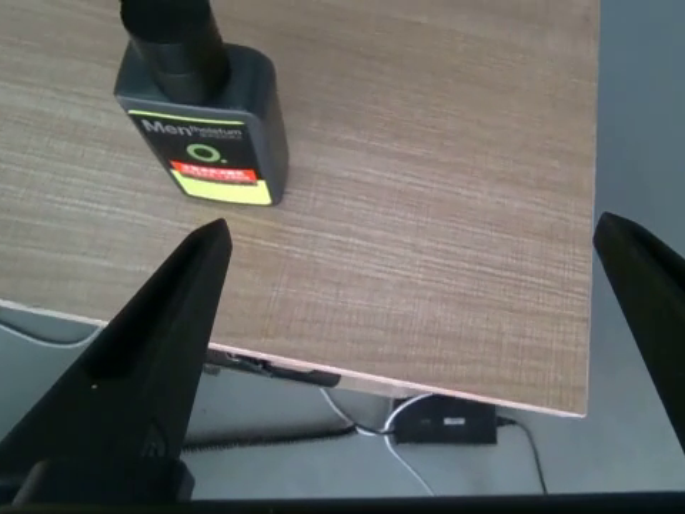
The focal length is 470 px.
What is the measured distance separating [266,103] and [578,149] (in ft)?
0.742

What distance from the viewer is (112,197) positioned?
0.294 metres

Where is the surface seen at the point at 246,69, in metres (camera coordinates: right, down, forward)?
(-0.042, -0.083, 0.208)

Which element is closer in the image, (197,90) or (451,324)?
(197,90)

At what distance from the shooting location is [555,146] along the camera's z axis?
1.038 feet

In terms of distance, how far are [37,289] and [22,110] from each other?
0.121 m

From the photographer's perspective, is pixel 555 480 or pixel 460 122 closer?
pixel 460 122

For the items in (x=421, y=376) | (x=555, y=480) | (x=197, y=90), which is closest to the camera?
(x=197, y=90)

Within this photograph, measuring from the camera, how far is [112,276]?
0.280 meters

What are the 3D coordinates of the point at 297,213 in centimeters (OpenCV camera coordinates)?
(-2.8, -2.7, 29.5)

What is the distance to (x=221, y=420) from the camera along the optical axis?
3.131ft

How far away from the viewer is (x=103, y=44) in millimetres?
324

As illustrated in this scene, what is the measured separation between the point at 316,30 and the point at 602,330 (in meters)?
0.956

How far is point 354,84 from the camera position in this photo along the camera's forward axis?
0.323 metres

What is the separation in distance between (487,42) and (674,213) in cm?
103.0

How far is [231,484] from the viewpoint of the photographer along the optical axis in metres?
0.929

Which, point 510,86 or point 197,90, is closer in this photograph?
point 197,90

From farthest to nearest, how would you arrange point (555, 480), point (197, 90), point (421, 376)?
point (555, 480) > point (421, 376) > point (197, 90)

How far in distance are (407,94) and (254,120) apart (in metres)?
0.152

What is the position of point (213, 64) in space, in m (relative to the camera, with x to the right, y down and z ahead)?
(-0.051, -0.077, 0.189)

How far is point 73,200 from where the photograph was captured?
0.961 ft

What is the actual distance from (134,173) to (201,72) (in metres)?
0.137

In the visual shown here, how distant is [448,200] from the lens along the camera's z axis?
30.1 cm
